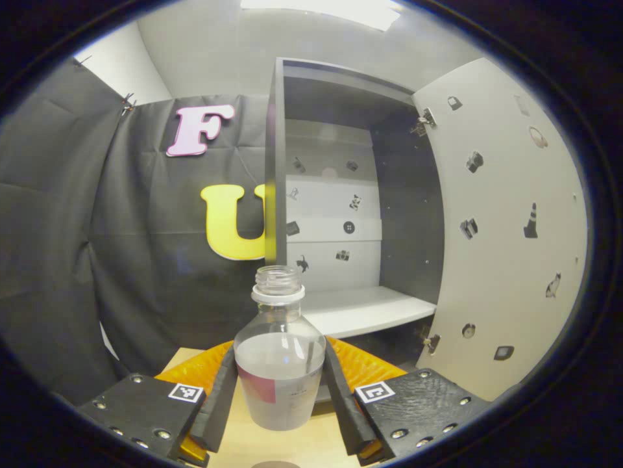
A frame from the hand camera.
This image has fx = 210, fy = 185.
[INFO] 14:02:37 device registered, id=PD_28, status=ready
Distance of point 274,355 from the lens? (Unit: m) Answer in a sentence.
The z-distance from the camera to point 274,355 is 0.096 m.
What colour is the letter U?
Yellow.
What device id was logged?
The logged device id is PD_28.
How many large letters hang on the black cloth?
There are two large letters.
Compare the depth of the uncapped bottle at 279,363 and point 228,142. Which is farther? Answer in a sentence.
Comparing the uncapped bottle at 279,363 with point 228,142, the object at greater depth is point 228,142.
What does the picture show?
A gripper holds a clear, open bottle in front of an open cabinet, with a black cloth and large letters on the left.
